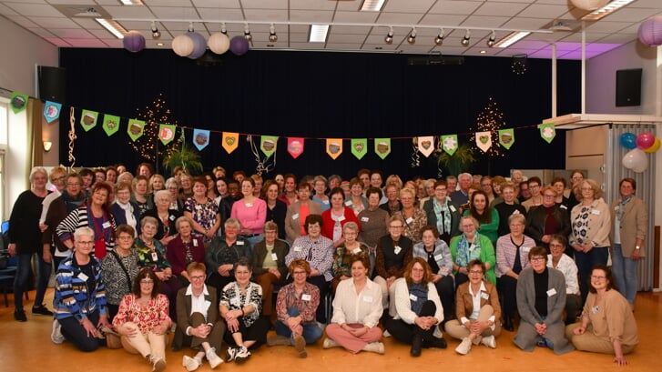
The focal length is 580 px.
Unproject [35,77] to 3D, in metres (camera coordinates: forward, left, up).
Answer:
(8.86, 4.48, 1.64)

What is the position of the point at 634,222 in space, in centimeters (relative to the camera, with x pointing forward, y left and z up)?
(646, -335, -40)

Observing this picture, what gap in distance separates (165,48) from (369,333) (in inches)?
287

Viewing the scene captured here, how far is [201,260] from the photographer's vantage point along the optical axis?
569 centimetres

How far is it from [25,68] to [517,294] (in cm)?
749

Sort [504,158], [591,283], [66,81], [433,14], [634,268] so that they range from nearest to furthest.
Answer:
[591,283] → [634,268] → [433,14] → [66,81] → [504,158]

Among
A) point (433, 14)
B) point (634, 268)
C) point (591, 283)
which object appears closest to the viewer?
point (591, 283)

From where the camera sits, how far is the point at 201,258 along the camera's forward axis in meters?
5.69

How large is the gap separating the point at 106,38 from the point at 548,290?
766 cm

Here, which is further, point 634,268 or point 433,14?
point 433,14

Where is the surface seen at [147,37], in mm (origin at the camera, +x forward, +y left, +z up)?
(9242, 2907, 2346)

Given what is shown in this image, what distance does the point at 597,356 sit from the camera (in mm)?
4871

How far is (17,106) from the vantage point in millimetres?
7184

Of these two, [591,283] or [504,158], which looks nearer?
[591,283]

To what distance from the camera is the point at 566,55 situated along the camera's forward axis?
34.8 feet

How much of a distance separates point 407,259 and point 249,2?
3808 mm

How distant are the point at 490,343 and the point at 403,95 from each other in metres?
6.58

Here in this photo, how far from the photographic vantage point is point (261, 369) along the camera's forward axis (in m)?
4.55

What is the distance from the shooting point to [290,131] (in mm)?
10758

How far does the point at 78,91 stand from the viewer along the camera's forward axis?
10328 millimetres

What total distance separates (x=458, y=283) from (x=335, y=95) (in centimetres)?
586

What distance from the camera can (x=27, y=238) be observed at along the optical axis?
19.3 feet
